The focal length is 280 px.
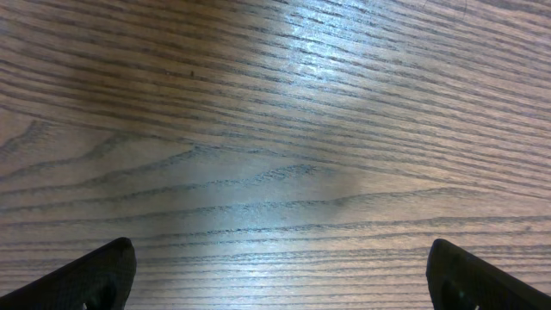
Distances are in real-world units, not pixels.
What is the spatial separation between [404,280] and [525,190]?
3.30 inches

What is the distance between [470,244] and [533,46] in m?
0.110

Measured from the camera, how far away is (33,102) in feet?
0.361

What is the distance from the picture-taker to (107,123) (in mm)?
116

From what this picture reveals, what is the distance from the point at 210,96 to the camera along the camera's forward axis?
0.116 m

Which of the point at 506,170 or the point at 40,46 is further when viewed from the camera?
the point at 506,170

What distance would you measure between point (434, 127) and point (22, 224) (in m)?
0.200

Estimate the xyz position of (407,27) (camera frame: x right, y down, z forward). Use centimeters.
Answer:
(5.3, -5.1, 11.2)

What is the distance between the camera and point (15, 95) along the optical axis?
10.8 cm

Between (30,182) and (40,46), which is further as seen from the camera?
(30,182)

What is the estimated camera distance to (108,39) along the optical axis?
10.4 centimetres

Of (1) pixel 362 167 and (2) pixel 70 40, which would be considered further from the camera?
(1) pixel 362 167

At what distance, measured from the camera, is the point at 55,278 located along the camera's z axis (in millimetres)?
63

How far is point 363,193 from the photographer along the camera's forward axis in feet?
0.466

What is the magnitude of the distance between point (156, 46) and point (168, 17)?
1.1 centimetres

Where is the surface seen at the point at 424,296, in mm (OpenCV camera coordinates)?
(96, 91, 179)

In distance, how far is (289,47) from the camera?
11.1cm

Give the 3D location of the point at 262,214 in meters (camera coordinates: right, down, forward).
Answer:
(-0.007, 0.030, 0.142)

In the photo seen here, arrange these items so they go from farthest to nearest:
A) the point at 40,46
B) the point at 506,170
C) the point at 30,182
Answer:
1. the point at 506,170
2. the point at 30,182
3. the point at 40,46

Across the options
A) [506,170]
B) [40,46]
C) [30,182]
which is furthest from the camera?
[506,170]

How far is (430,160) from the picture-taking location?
13.8 cm

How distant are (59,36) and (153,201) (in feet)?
0.248

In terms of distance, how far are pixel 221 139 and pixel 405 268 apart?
0.439ft
